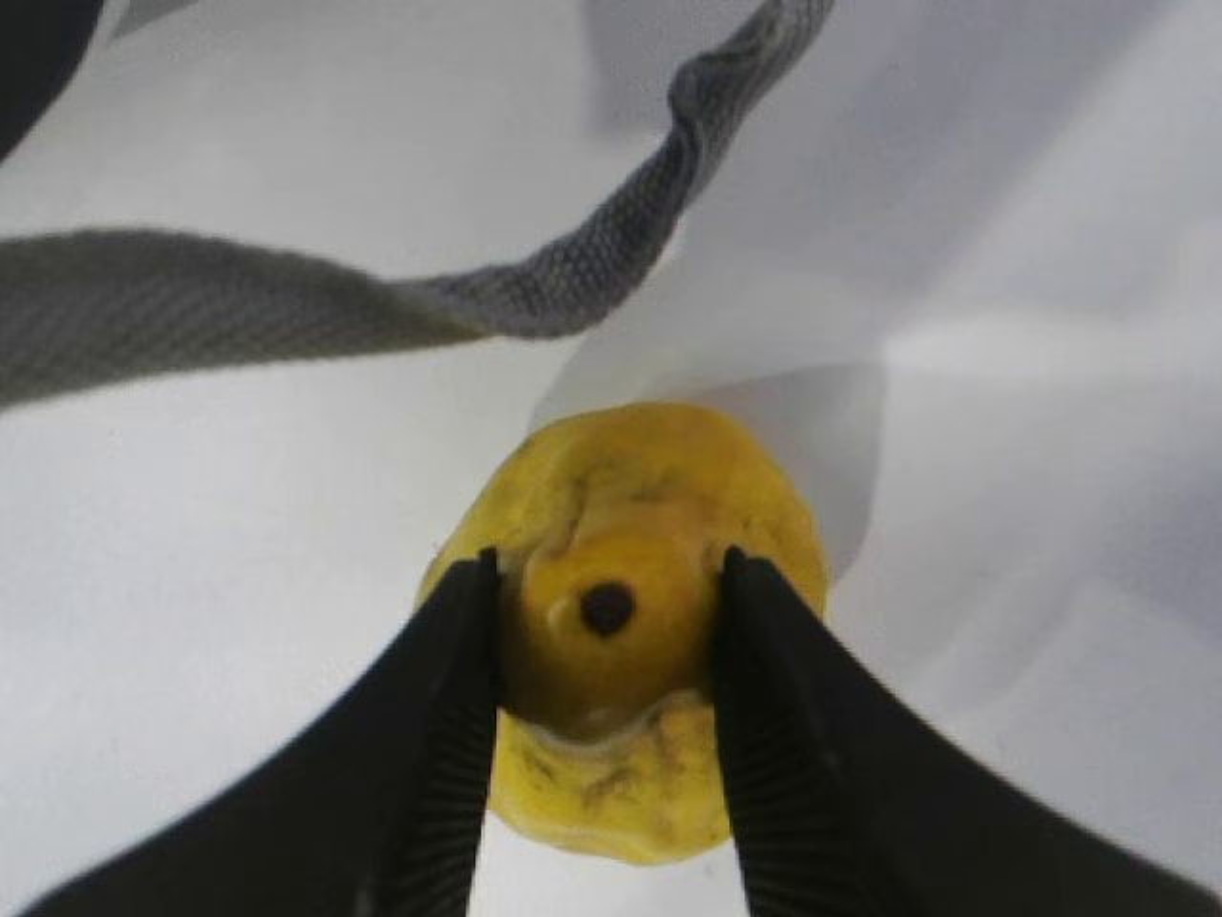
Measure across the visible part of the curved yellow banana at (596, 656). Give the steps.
Actual span ≈ 6.7 cm
Opposite edges: (524, 834), (699, 408)
Span in the image = √((699 − 524)² + (834 − 408)²) = 461 px
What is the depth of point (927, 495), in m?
0.184
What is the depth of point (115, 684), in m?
0.212
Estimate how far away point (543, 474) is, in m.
0.134
